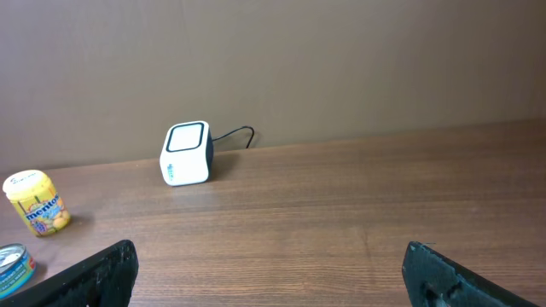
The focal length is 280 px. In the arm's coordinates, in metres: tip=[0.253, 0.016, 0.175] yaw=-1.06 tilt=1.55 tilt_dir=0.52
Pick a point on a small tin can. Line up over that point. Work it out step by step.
Small tin can: pixel (18, 264)
Going straight down, the gripper lands: below the image
Gap right in the image ≈ -0.351 m
Gap up in the image ≈ 0.180 m
Image right, in the arm's axes = (cos(yaw), sin(yaw)) = (cos(-1.06), sin(-1.06)) = (0.489, -0.872)
Image up, in the arm's axes = (-sin(yaw), cos(yaw)) = (0.872, 0.489)
Move = gap right × image right + gap up × image up = -0.351 × (0.489, -0.872) + 0.180 × (0.872, 0.489) = (-0.015, 0.394) m
New position = tip + move = (0.253, 0.016) + (-0.015, 0.394) = (0.238, 0.410) m
Distance to move = √((-0.015)² + 0.394²) = 0.394 m
Lined up before moving (within 0.02 m)? 0.394 ≥ 0.02, so no
